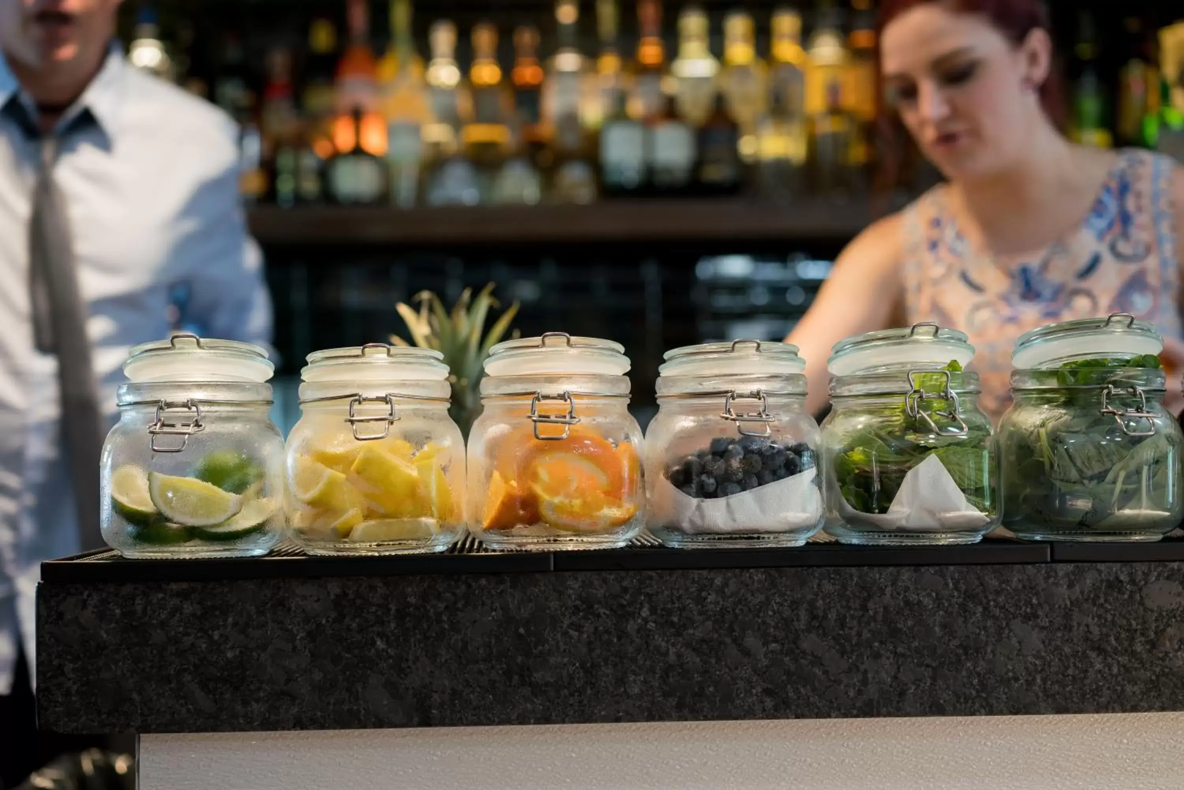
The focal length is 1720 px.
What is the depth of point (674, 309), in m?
2.60
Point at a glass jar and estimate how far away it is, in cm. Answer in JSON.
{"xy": [194, 453], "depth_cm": 110.2}
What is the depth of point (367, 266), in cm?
259.8
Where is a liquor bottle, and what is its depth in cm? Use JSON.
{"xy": [487, 105], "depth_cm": 256.4}
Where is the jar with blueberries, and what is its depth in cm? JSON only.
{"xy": [733, 449], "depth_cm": 109.1}
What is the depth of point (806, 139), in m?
2.54
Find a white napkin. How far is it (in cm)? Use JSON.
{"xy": [740, 508], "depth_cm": 109.3}
